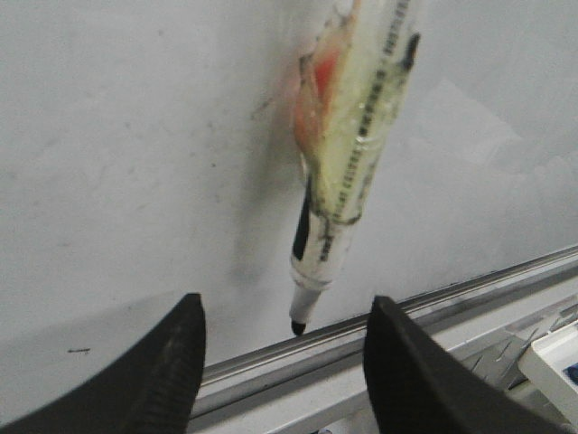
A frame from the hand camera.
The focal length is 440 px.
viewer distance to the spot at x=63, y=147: 4 in
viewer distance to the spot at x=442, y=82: 6 in
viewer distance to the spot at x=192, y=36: 4 in
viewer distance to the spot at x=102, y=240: 4 in
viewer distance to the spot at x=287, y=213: 5 in
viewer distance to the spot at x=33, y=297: 4 in
